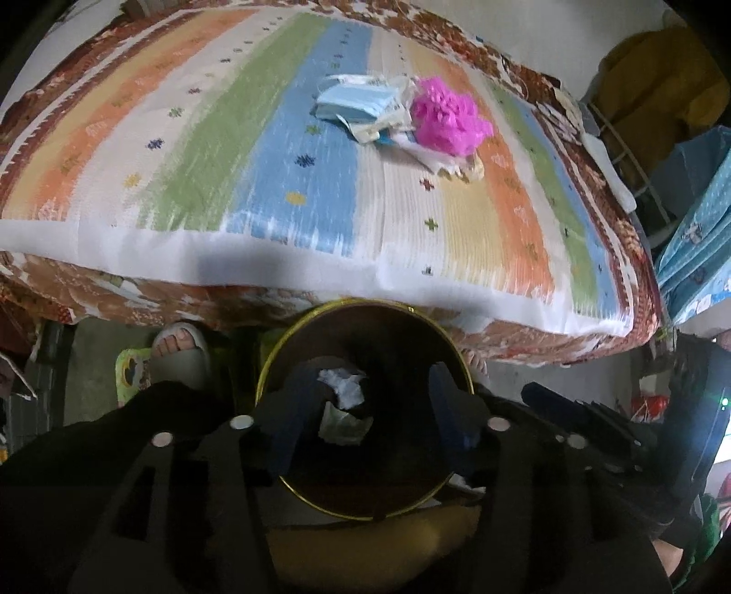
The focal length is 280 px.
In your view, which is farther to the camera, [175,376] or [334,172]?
[175,376]

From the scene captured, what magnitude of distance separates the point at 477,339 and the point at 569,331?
7.07 inches

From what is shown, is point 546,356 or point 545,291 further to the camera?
point 546,356

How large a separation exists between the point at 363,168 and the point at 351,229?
0.087m

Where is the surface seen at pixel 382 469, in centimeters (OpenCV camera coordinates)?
(1.7, 23.4, 34.3)

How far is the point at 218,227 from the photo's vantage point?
214 millimetres

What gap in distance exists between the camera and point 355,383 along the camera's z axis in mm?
503

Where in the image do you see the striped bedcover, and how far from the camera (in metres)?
(297, 192), 0.252 metres

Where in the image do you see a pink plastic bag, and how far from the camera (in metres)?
[448, 119], 0.264 metres

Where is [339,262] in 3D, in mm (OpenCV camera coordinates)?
(-28, -37, 257)

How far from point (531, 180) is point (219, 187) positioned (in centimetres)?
54.2

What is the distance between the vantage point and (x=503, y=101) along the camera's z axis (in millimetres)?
620

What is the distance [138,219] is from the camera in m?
0.193

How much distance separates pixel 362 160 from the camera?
0.296 metres

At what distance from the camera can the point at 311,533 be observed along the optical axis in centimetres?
23.0

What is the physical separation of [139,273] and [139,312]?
0.893ft

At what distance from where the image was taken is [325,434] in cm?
42.5

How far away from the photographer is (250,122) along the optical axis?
0.866ft

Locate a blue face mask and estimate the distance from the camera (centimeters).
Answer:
(352, 100), 26.2 centimeters

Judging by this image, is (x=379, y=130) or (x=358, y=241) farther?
(x=379, y=130)
